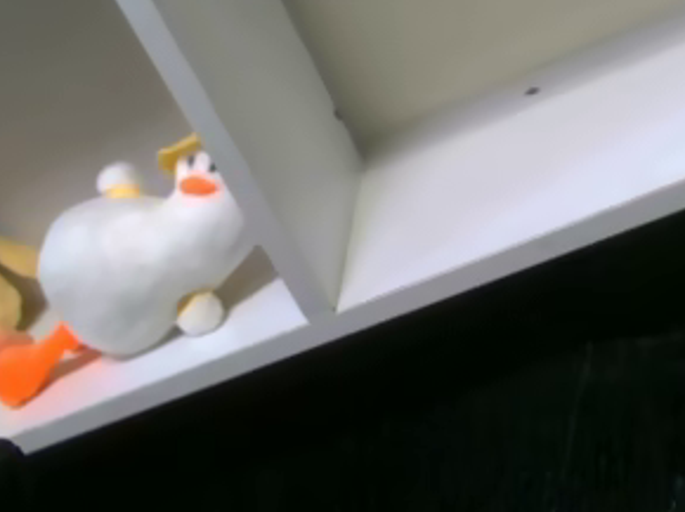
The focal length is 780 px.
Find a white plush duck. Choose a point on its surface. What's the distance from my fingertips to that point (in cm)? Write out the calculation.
Where the fingertips would meet: at (402, 462), depth ≈ 9.9 cm
White plush duck: at (145, 251), depth ≈ 34.6 cm
Forward = object depth − fingertip depth = 34.6 − 9.9 = 24.7 cm
Right of the fingertips ≈ -11.4 cm
Down from the fingertips ≈ -1.9 cm
Total distance = √(forward² + right² + down²) = √(24.7² + (-11.4)² + (-1.9)²) = 27.3 cm
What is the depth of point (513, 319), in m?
0.424
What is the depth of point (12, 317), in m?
0.464
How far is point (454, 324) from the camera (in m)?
0.444
